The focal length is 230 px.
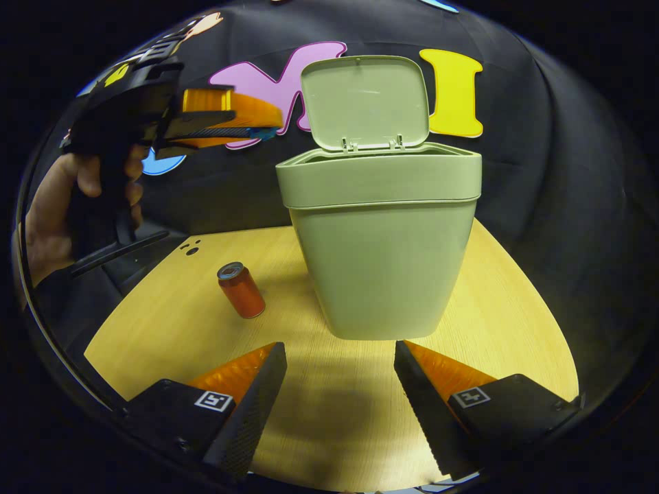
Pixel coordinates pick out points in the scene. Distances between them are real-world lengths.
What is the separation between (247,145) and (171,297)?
1.658 ft

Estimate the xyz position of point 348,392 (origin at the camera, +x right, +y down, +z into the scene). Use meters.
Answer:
(0.024, 0.220, 0.233)

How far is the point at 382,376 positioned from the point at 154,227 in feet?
3.274

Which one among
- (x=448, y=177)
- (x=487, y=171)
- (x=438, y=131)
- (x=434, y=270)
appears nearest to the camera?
(x=448, y=177)

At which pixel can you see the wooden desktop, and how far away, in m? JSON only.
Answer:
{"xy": [515, 322], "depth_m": 0.249}

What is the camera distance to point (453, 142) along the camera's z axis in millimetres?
422

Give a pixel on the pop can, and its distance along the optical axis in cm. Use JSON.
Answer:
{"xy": [241, 290], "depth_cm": 35.5}

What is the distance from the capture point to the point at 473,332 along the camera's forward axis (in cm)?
26.5

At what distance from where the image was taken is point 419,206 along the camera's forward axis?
0.167 metres

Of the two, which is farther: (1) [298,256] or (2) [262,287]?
(1) [298,256]

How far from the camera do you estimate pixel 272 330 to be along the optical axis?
35.7 centimetres

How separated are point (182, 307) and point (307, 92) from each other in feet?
1.897

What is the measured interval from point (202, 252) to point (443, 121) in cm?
84.7

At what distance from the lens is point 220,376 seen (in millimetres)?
90

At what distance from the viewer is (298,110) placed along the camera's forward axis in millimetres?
418

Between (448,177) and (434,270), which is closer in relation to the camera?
(448,177)

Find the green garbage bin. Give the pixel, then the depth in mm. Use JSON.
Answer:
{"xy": [381, 240], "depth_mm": 194}

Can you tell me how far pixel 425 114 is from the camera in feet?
0.866

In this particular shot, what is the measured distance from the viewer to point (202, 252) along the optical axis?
2.248ft

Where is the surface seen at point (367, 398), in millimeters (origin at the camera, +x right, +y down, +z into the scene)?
(48, 223, 220)
